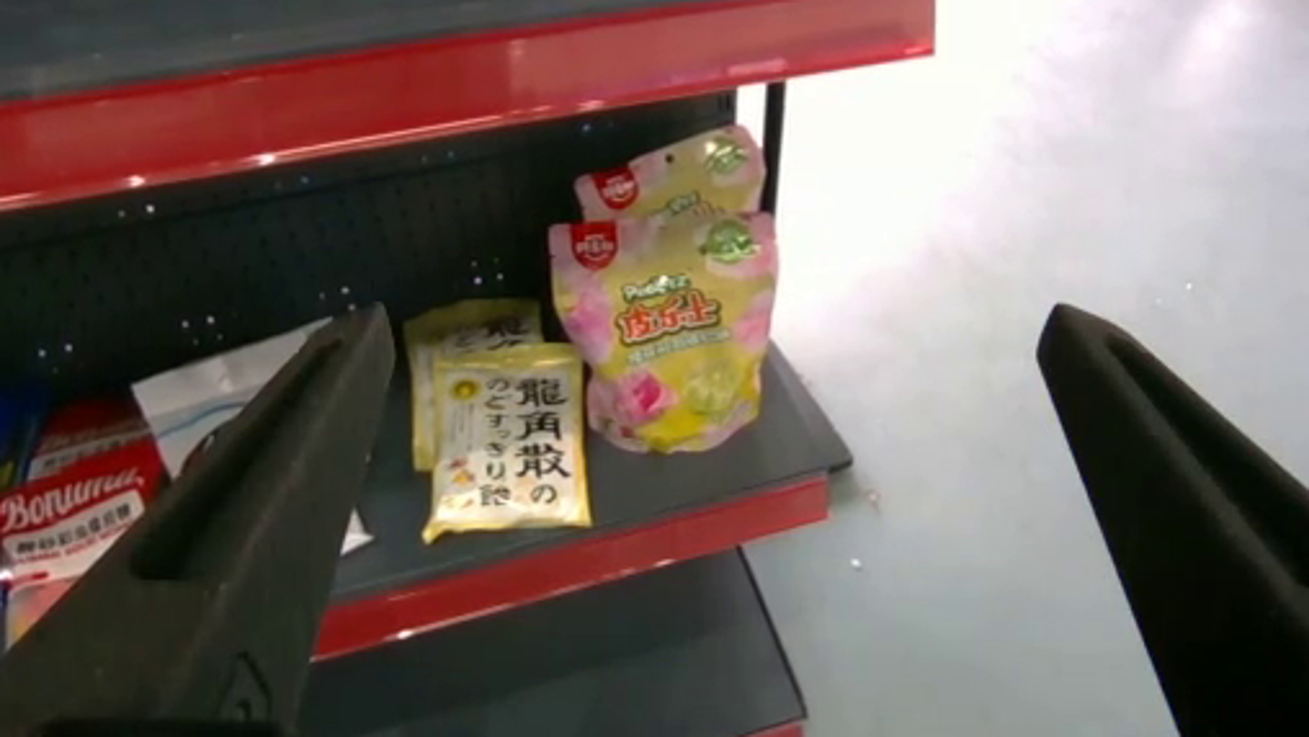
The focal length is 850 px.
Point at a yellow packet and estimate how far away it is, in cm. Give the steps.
Pixel: (508, 478)
Edge pixels: (440, 445), (584, 439)
Apparent size = √((584 − 440)² + (445 − 439)²) = 144 px
Real size ≈ 12.1 cm
Depth = focal length × real size / apparent size = 850 × 12.1 / 144 = 71.4 cm
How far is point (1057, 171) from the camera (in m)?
2.062
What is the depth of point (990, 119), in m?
2.200
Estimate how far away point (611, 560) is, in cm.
69.5
